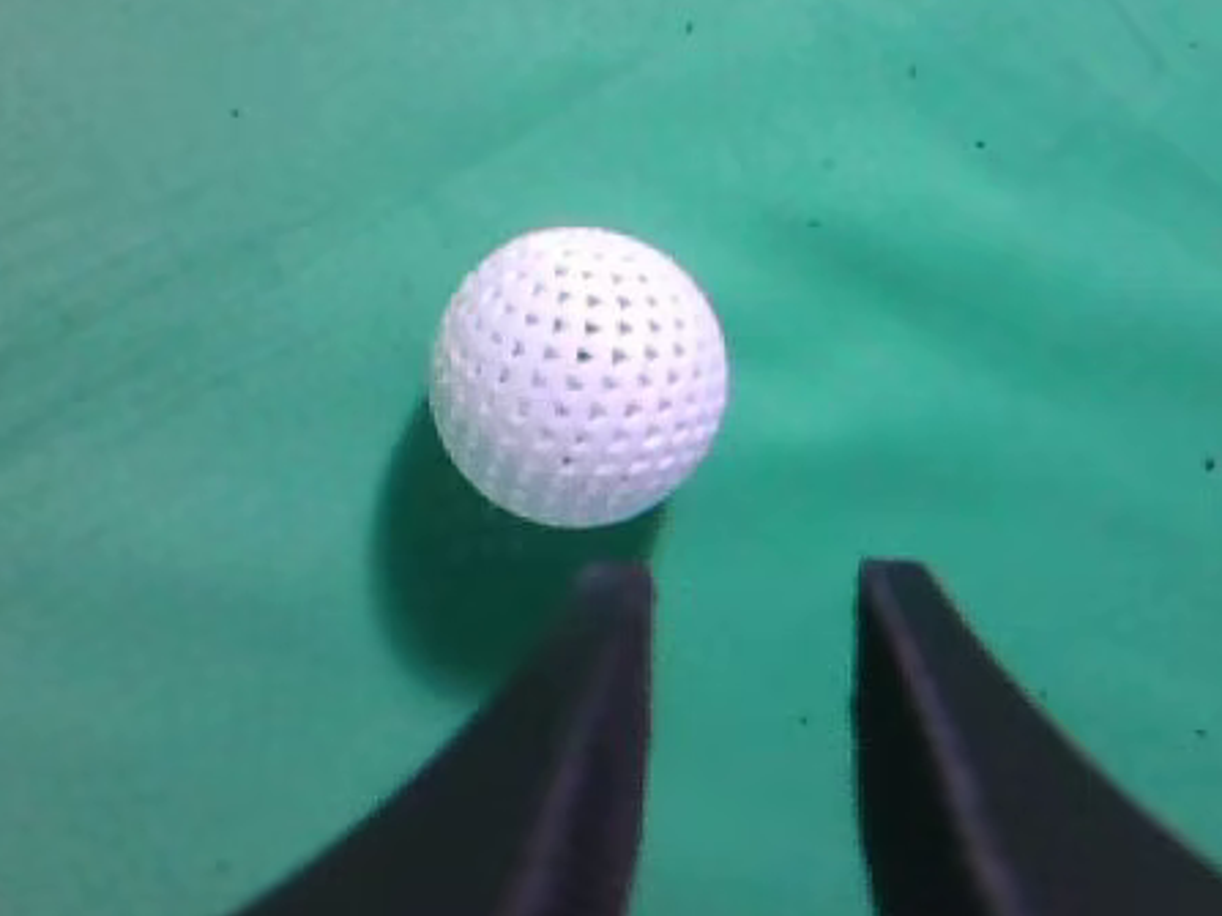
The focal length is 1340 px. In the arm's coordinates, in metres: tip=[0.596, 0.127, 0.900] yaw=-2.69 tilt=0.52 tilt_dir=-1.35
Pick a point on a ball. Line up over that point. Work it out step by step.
Ball: pixel (580, 375)
Where the gripper would land: (682, 596)
Error right in the image ≈ -0.016 m
Error up in the image ≈ 0.030 m
Image right, in the arm's axes = (cos(yaw), sin(yaw)) = (cos(-2.69), sin(-2.69)) = (-0.900, -0.436)
Image up, in the arm's axes = (-sin(yaw), cos(yaw)) = (0.436, -0.900)
Move = error right × image right + error up × image up = -0.016 × (-0.900, -0.436) + 0.030 × (0.436, -0.900) = (0.027, -0.020) m
New position = tip + move = (0.596, 0.127) + (0.027, -0.020) = (0.623, 0.107) m
Distance to move = √(0.027² + (-0.020)²) = 0.034 m
Lined up to begin with (within 0.02 m)? 0.034 ≥ 0.02, so no
